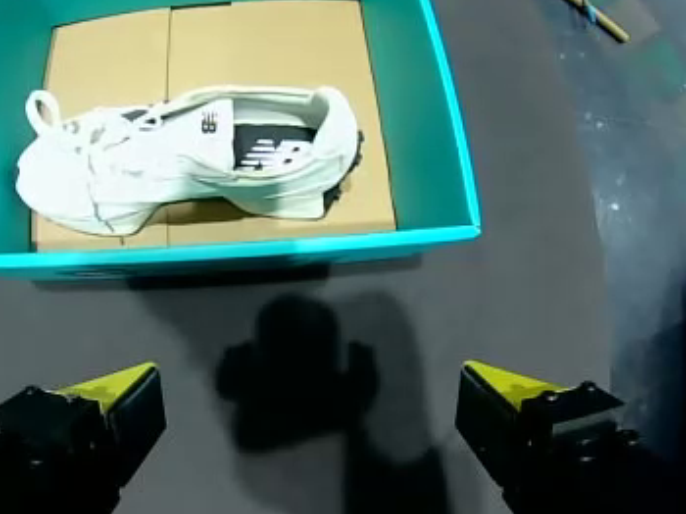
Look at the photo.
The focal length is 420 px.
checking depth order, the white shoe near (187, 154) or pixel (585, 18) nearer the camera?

Closer: the white shoe near (187, 154)

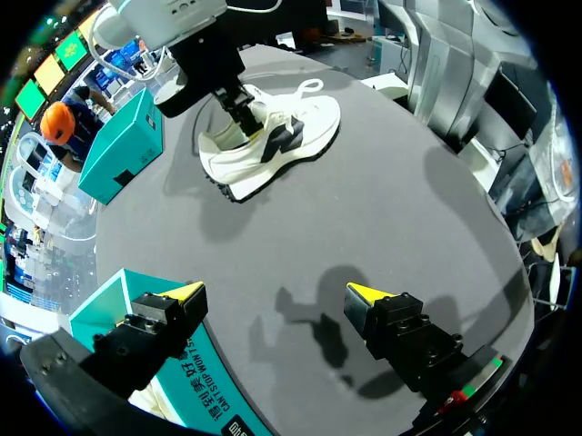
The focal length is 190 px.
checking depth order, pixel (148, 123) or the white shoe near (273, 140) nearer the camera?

Closer: the white shoe near (273, 140)

